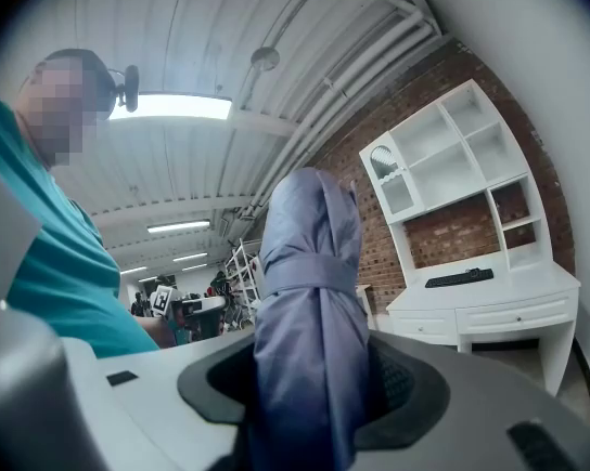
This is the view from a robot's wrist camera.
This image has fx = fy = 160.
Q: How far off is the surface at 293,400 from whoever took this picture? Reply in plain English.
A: Measured from the camera, the surface at 293,400 is 0.2 feet away.
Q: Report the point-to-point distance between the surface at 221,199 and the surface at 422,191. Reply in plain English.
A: The distance from the surface at 221,199 to the surface at 422,191 is 10.5 feet.
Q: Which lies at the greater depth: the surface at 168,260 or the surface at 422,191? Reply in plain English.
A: When the surface at 168,260 and the surface at 422,191 are compared by camera distance, the farther is the surface at 168,260.
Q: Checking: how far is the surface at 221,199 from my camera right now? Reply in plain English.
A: The picture puts the surface at 221,199 at a depth of 10.2 feet.
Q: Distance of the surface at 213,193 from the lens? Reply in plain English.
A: The surface at 213,193 appears at a camera distance of 9.6 feet.
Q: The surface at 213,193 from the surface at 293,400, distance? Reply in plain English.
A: The vector from the surface at 213,193 to the surface at 293,400 has a length of 11.1 feet.
